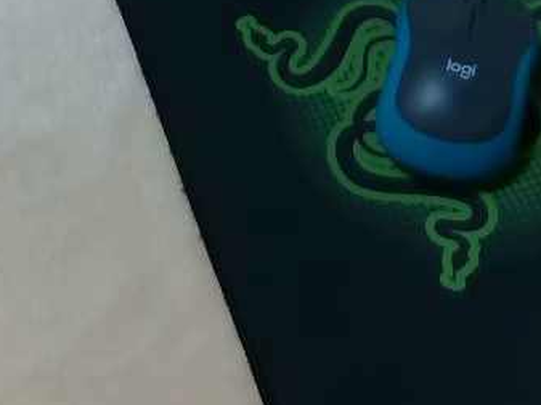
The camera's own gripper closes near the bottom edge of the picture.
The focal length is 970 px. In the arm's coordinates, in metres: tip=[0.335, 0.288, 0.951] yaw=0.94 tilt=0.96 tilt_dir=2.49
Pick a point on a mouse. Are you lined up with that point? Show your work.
Mouse: at (458, 81)
Where the gripper would land if it went straight down: below the picture
Offset right in the picture ≈ 0.097 m
Offset up in the picture ≈ 0.180 m
Picture right, in the arm's axes = (cos(yaw), sin(yaw)) = (cos(0.94), sin(0.94)) = (0.590, 0.808)
Picture up, in the arm's axes = (-sin(yaw), cos(yaw)) = (-0.808, 0.590)
Move = offset right × picture right + offset up × picture up = 0.097 × (0.590, 0.808) + 0.180 × (-0.808, 0.590) = (-0.088, 0.185) m
New position = tip + move = (0.335, 0.288) + (-0.088, 0.185) = (0.247, 0.473) m
Distance to move = √((-0.088)² + 0.185²) = 0.205 m
Lined up (within 0.02 m)? 0.205 ≥ 0.02, so no
